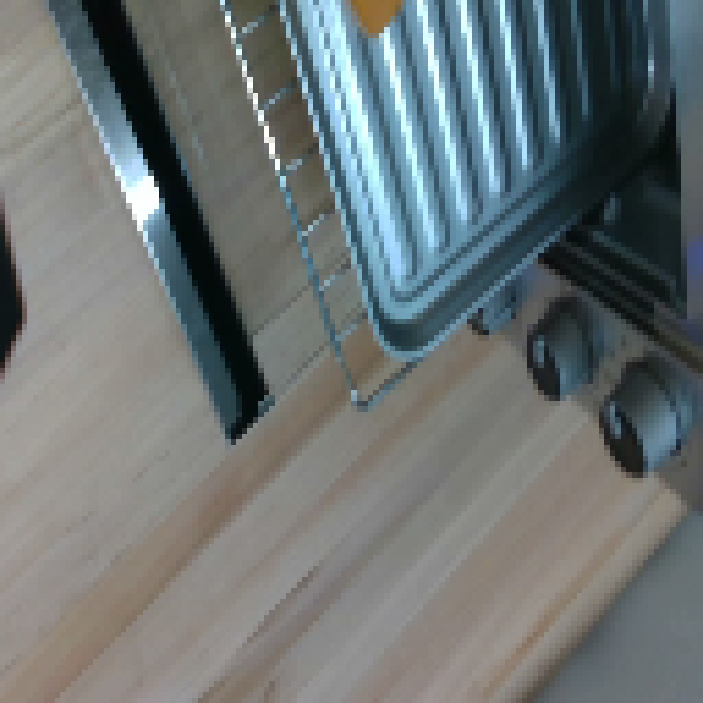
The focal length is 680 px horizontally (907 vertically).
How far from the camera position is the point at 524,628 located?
2.026 ft

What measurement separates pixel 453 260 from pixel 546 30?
100 mm

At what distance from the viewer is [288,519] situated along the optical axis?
470mm

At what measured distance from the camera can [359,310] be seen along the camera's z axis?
1.514ft

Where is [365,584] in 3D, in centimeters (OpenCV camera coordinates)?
(1.0, 13.4, 51.5)

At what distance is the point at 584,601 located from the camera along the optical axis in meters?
0.652

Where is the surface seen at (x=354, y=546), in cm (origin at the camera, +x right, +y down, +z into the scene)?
(0.1, 10.9, 50.2)

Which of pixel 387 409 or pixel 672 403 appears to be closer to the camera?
pixel 672 403

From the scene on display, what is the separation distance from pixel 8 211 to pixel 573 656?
57.3 cm

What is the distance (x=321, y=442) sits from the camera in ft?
1.532

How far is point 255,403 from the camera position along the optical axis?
42.7cm

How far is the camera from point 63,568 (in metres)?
0.403

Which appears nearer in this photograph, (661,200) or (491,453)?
(661,200)

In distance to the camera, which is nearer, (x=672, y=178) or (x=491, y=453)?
(x=672, y=178)

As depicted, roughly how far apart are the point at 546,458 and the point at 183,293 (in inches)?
13.26

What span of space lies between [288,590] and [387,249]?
22.1 centimetres

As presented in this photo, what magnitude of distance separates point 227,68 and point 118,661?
0.283 metres

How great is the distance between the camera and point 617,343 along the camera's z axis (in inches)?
14.28

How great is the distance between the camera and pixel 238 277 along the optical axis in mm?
409

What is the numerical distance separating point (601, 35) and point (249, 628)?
35.8 centimetres

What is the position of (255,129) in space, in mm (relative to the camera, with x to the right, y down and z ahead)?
(-56, -96, 393)
